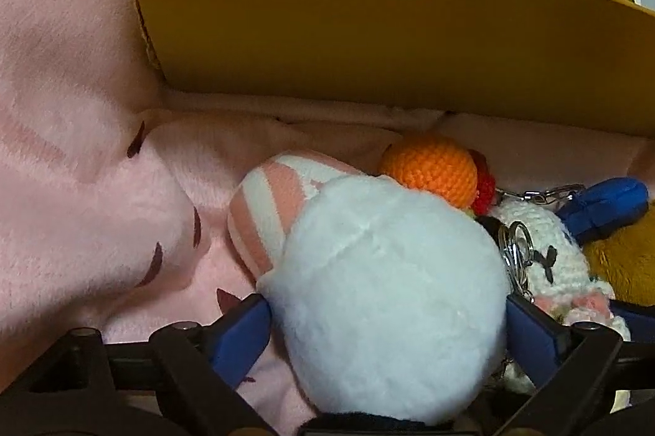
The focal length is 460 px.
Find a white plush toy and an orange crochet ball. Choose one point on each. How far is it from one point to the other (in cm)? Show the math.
White plush toy: at (393, 301), depth ≈ 11.3 cm
Orange crochet ball: at (430, 168), depth ≈ 17.6 cm
Offset in the image plane ≈ 3.9 cm
Depth offset = 17.6 − 11.3 = 6.3 cm
Distance = √(offset in the image plane² + depth offset²) = √(3.9² + 6.3²) = 7.4 cm
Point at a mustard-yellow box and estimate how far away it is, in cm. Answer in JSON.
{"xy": [418, 28], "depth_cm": 13.8}
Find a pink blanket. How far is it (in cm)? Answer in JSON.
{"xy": [13, 90], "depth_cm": 9.1}
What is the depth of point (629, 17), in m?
0.122
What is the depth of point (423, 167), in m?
0.176
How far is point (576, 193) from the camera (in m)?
0.209
